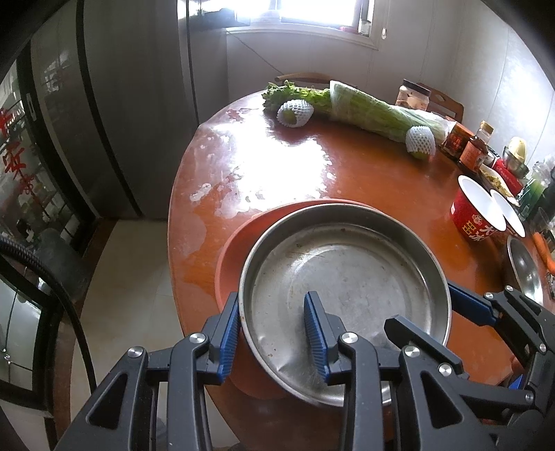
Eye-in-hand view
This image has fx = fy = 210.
Input: What's the distance from my viewpoint to the spot at [199, 330] in inches?
Output: 5.6 inches
Input: Estimate the distance between the camera and the spot at [202, 186]. (in inches)
Output: 9.3 inches
Input: Next, the distance between the spot at [339, 180] and the spot at [199, 184]. (in inches)
Output: 6.9 inches
